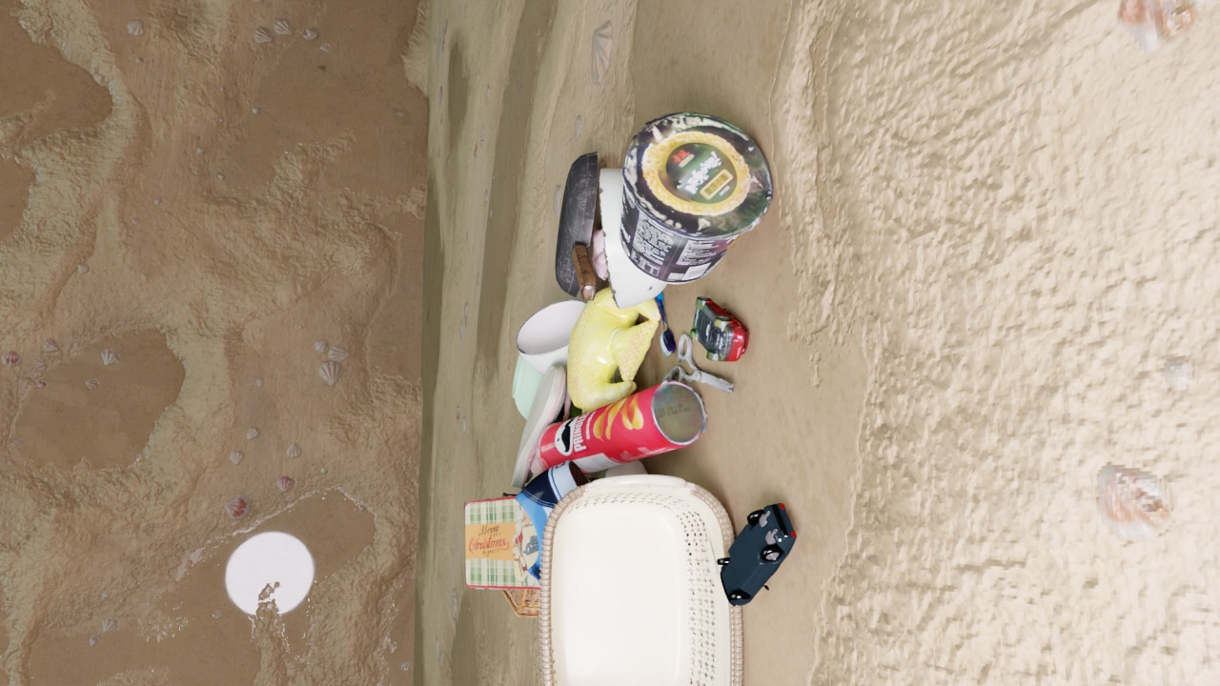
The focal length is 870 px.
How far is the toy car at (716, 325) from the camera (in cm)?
83.0
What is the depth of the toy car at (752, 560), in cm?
74.2
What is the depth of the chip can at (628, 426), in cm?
95.6
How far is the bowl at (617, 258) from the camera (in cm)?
94.3
